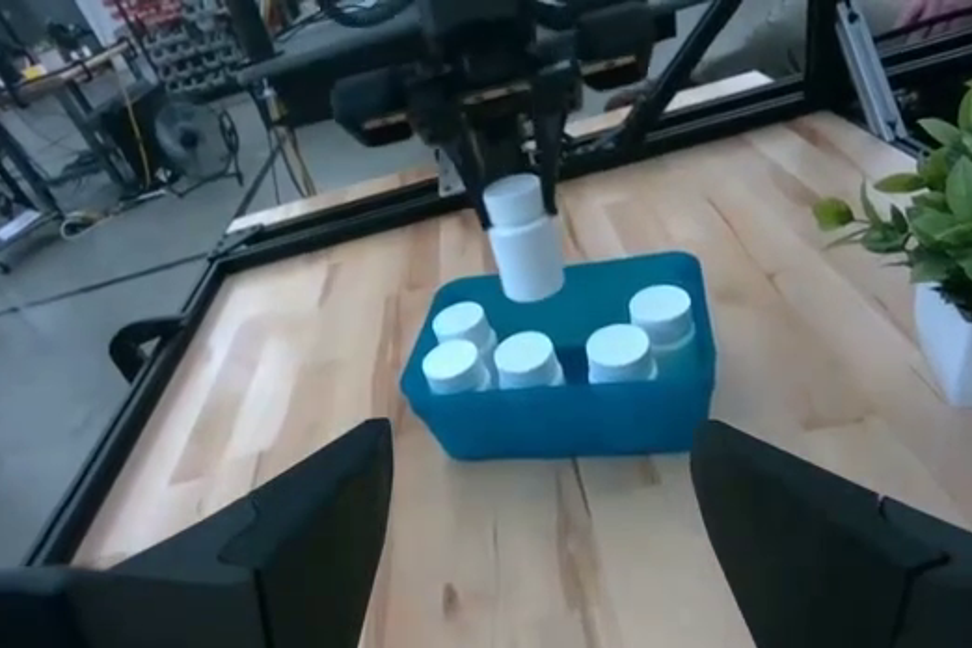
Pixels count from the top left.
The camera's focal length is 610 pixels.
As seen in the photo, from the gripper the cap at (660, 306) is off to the right.
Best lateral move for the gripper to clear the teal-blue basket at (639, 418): left.
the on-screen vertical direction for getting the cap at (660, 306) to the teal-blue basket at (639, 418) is down
